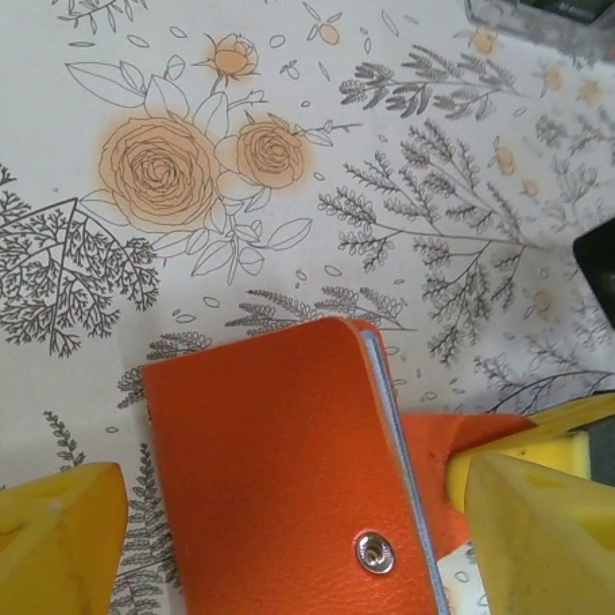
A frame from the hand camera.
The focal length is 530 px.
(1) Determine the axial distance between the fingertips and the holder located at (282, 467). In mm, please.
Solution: 20 millimetres
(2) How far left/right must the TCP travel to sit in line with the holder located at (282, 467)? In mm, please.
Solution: 3 millimetres left
